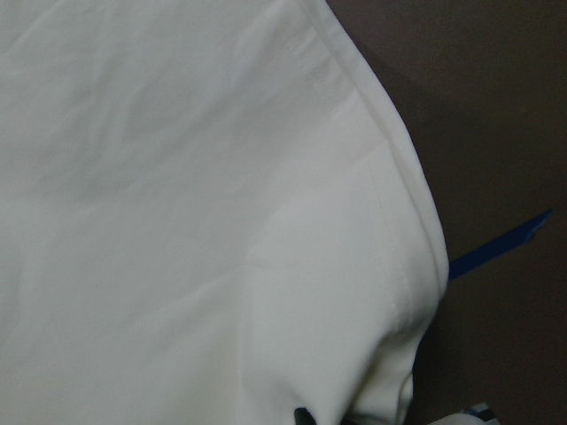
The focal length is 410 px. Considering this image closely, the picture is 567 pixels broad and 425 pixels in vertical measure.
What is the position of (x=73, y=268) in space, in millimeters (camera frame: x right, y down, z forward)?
(-146, 40, 283)

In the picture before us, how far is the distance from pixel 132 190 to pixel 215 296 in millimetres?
88

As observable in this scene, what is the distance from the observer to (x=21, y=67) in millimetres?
280

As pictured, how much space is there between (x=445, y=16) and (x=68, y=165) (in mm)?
252

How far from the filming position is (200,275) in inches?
10.38

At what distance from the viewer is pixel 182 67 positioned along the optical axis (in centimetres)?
25.5

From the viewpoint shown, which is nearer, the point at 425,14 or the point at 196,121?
the point at 425,14

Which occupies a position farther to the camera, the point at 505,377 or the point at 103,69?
the point at 103,69

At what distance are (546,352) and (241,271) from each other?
182 mm

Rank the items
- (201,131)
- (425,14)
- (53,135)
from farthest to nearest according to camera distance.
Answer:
(53,135)
(201,131)
(425,14)

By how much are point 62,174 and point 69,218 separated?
0.099ft

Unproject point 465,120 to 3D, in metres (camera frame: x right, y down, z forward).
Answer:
(0.101, -0.050, 0.228)

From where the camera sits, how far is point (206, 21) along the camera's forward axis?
0.25m

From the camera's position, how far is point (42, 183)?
0.933 feet

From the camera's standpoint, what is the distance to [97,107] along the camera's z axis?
0.27m

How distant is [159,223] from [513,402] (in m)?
0.24

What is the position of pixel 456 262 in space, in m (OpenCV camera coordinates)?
(0.099, 0.030, 0.236)

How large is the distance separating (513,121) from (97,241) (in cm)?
26.5

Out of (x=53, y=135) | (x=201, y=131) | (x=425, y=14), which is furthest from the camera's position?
(x=53, y=135)

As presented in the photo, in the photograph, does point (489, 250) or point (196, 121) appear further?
point (196, 121)

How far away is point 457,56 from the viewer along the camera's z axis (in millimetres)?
225

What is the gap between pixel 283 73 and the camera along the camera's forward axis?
24.3 cm

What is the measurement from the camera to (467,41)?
22.2 centimetres
